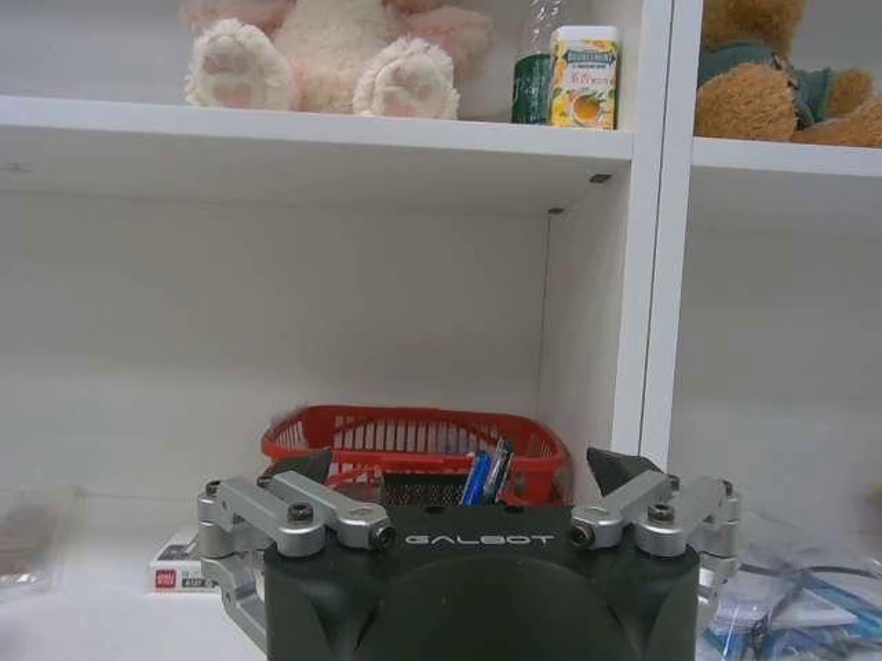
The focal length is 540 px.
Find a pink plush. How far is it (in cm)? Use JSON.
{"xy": [320, 55], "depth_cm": 41.6}
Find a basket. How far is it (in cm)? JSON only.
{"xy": [375, 441], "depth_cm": 57.5}
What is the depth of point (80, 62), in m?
0.558
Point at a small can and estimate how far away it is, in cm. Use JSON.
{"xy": [583, 48], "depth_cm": 36.3}
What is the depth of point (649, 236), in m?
0.340
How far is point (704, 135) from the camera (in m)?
0.362
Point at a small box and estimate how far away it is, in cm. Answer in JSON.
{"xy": [175, 568], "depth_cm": 40.7}
